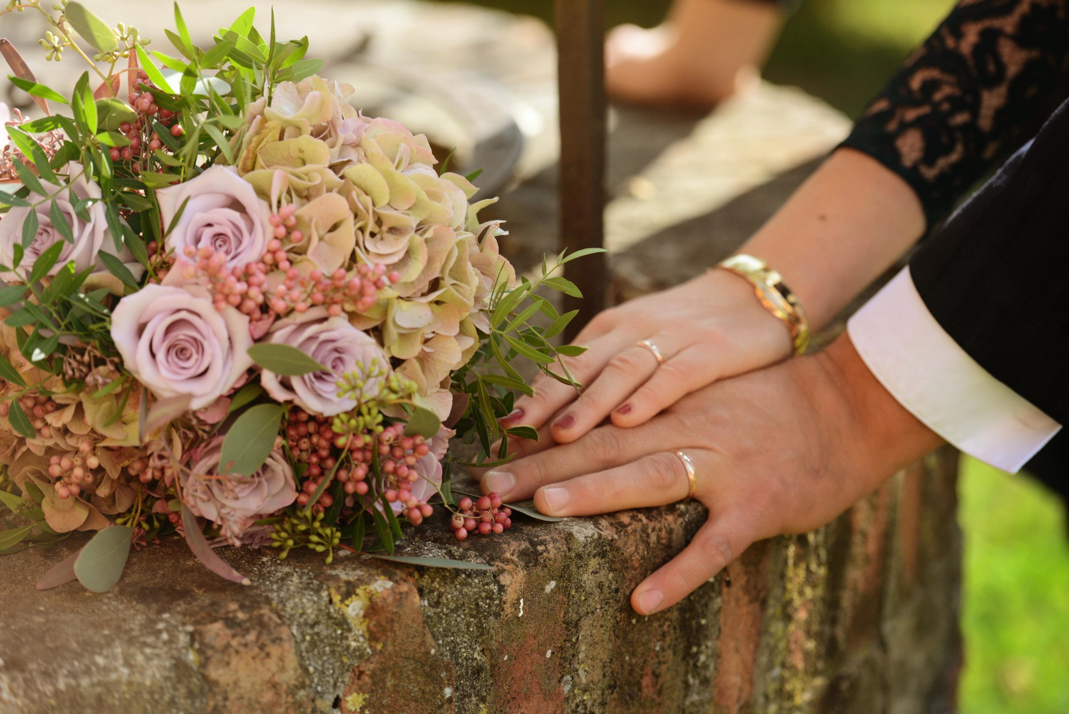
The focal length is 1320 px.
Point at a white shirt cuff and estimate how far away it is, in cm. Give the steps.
Location: (945, 381)
Endpoints: (864, 306), (1031, 458)
Apparent size = √((1031 − 864)² + (458 − 306)²) = 226 px
Actual size ≈ 10.4 cm
Depth = focal length × actual size ÷ apparent size = 1320 × 10.4 ÷ 226 = 60.7 cm
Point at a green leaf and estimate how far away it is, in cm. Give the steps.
Location: (434, 562)
Endpoints: (371, 556), (493, 567)
Apparent size = √((493 − 371)² + (567 − 556)²) = 122 px
Actual size ≈ 4.8 cm
Depth = focal length × actual size ÷ apparent size = 1320 × 4.8 ÷ 122 = 51.9 cm
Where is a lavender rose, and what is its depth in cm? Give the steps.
Location: (181, 342)
Endpoints: (113, 312), (244, 370)
Apparent size = √((244 − 113)² + (370 − 312)²) = 143 px
Actual size ≈ 4.9 cm
Depth = focal length × actual size ÷ apparent size = 1320 × 4.9 ÷ 143 = 45.2 cm
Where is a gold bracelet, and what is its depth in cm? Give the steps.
Location: (773, 295)
Endpoints: (738, 255), (808, 343)
Apparent size = √((808 − 738)² + (343 − 255)²) = 112 px
Actual size ≈ 5.7 cm
Depth = focal length × actual size ÷ apparent size = 1320 × 5.7 ÷ 112 = 67.2 cm
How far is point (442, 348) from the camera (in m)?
0.505
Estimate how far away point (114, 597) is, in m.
0.494
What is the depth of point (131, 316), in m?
0.454
